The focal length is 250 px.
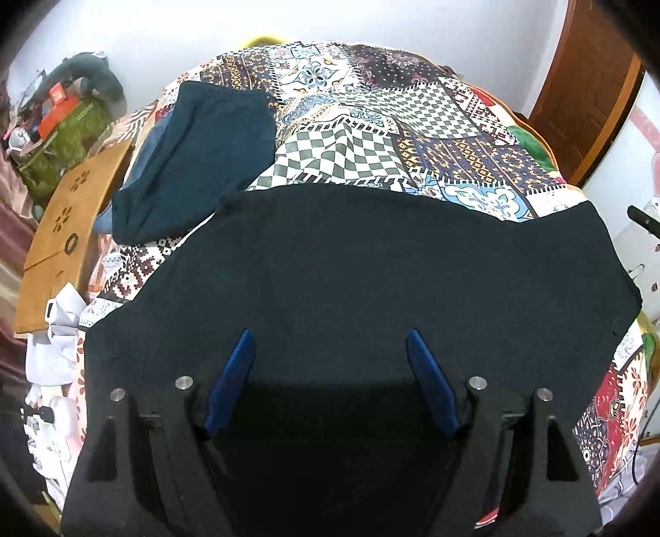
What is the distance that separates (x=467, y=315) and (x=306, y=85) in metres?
0.564

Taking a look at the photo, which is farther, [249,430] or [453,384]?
[249,430]

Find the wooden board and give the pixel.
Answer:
(62, 223)

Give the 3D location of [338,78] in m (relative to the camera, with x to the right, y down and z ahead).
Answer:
(0.015, -0.426, 0.463)

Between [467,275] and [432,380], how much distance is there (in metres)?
0.095

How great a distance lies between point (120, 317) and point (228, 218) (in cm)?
14.5

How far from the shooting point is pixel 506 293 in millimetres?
144

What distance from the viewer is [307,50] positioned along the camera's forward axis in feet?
1.618

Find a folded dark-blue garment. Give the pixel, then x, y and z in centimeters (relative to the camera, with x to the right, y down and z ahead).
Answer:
(198,157), at (-19.7, -16.1, 31.2)

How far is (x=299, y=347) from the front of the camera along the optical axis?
12.5 cm

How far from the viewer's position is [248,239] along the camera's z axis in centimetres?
16.8

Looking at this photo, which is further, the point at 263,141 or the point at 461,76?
the point at 461,76

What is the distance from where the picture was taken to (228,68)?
0.446 meters

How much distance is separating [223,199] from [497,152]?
41.7 centimetres

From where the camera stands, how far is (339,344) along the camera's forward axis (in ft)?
0.409

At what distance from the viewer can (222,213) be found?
190mm

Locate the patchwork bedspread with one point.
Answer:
(412,123)

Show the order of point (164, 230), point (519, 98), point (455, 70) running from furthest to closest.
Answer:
point (519, 98) > point (455, 70) > point (164, 230)

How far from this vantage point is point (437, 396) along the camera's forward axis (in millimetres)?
74

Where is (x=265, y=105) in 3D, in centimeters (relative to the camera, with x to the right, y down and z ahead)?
(-12.5, -30.1, 39.6)
